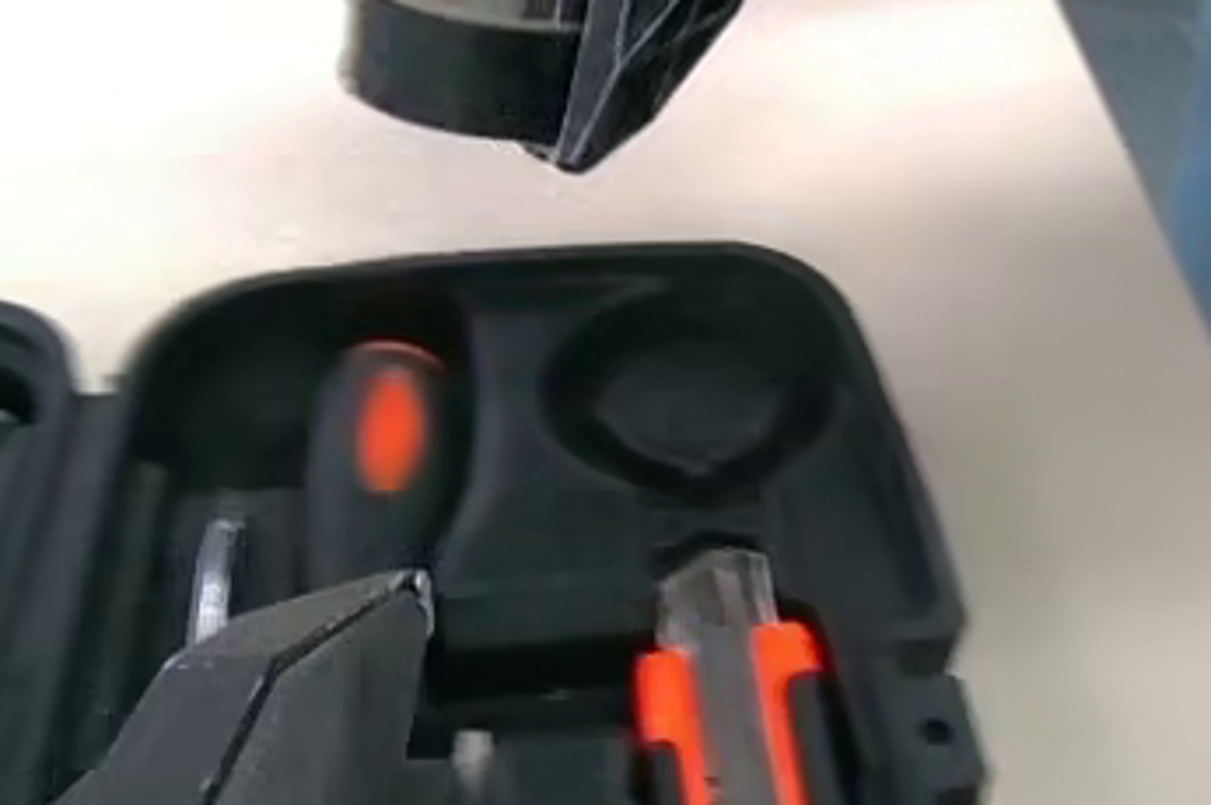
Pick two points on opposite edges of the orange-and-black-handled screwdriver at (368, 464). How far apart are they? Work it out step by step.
Actual size: about 2.6 cm
Edge pixels: (308, 459), (454, 473)
Apparent size = sqrt((454 - 308)^2 + (473 - 459)^2) = 147 px
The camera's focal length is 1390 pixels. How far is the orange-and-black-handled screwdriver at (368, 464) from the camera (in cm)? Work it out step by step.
Depth = focal length * actual size / apparent size = 1390 * 2.6 / 147 = 24.6 cm
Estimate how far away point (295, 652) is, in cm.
8.1
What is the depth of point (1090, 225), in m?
0.339
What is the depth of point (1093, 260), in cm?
32.9
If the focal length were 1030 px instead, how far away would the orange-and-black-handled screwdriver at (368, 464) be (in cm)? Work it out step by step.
Depth = focal length * actual size / apparent size = 1030 * 2.6 / 147 = 18.2 cm
